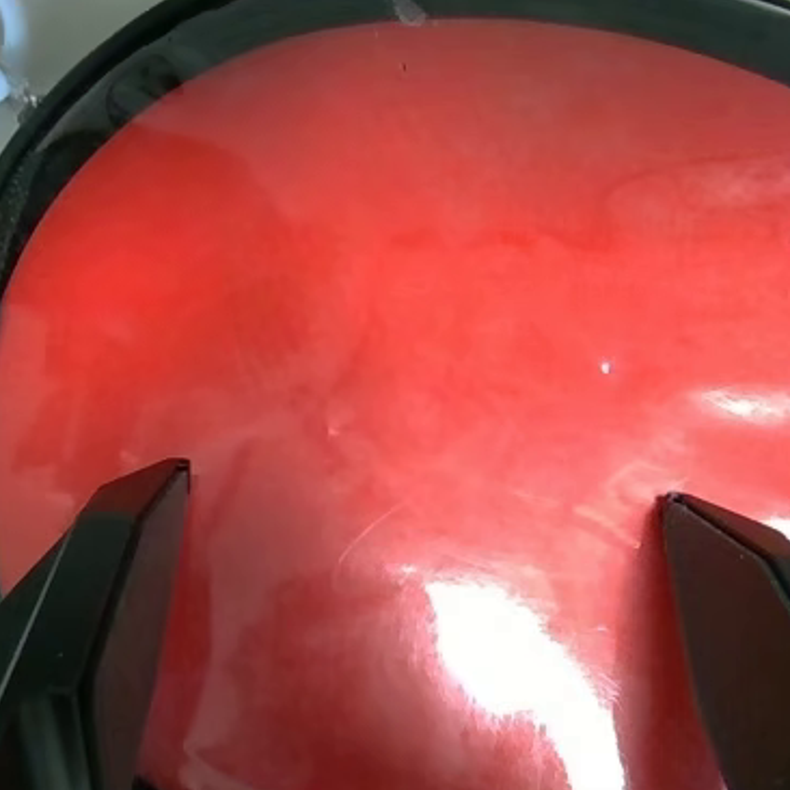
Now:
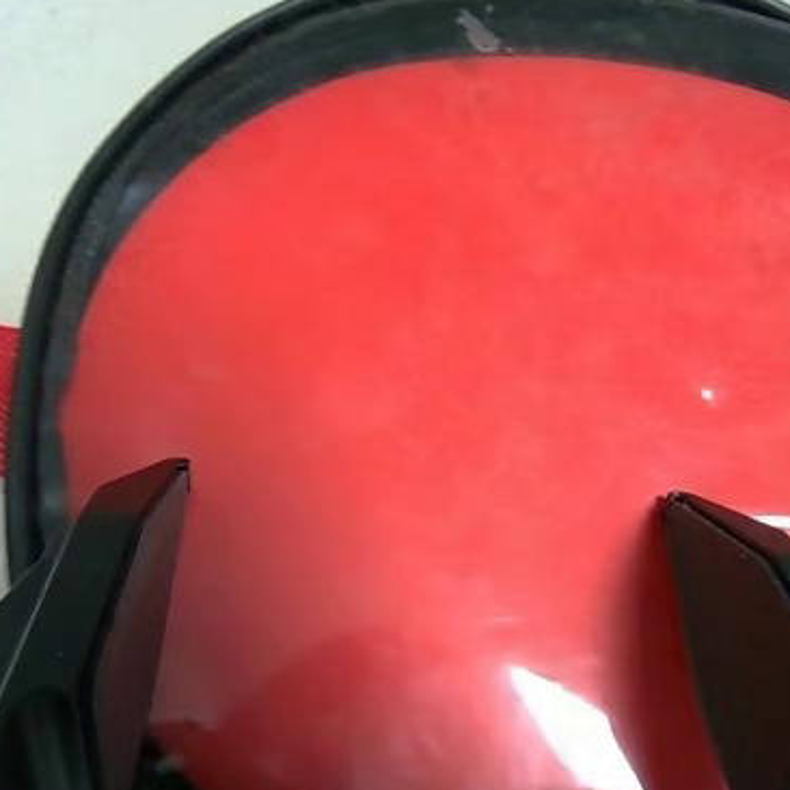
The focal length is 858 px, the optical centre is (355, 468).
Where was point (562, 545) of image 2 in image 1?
[437, 515]
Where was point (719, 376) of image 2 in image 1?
[623, 352]
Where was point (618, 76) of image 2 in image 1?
[550, 38]
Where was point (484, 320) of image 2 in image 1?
[386, 290]
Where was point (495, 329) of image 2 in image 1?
[395, 299]
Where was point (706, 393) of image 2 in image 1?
[605, 367]
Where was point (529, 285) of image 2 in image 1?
[435, 256]
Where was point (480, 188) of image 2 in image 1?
[396, 156]
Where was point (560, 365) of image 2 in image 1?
[456, 337]
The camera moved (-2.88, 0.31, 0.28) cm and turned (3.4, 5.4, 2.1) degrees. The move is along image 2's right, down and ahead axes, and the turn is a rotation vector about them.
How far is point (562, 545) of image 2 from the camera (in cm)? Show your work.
In image 1: (437, 515)
Lens distortion: small
Without the rotation = (437, 515) rotated by (-3.4, -5.4, -2.1) degrees = (359, 564)
Shift in x = 359 - 562 = -203 px
Pixels from centre = 359 - 355 = 4 px
Depth = (focal length · move right - pixels from centre · move ahead) / shift = (858 · (-2.88) - 4 · 0.28) / (-203) = (-2471.04 - 1.12) / (-203) = -2472.16 / (-203) = 12.2 cm
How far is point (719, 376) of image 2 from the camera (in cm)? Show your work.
In image 1: (623, 352)
Lens distortion: small
Without the rotation = (623, 352) rotated by (-3.4, -5.4, -2.1) degrees = (532, 398)
Shift in x = 532 - 719 = -187 px
Pixels from centre = 532 - 355 = 177 px
Depth = (focal length · move right - pixels from centre · move ahead) / shift = (858 · (-2.88) - 177 · 0.28) / (-187) = (-2471.04 - 49.56) / (-187) = -2520.6 / (-187) = 13.5 cm
